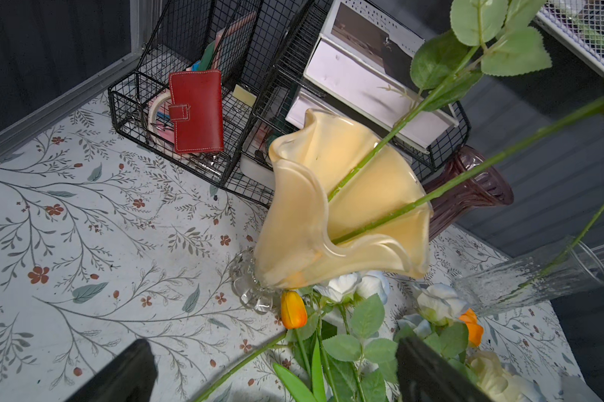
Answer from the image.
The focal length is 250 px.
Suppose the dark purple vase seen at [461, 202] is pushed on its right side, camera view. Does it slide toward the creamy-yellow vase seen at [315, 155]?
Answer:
yes
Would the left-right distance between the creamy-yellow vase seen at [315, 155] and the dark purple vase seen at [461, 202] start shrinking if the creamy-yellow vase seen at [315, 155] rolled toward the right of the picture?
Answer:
yes
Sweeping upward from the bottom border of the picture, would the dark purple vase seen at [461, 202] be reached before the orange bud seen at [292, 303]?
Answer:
no
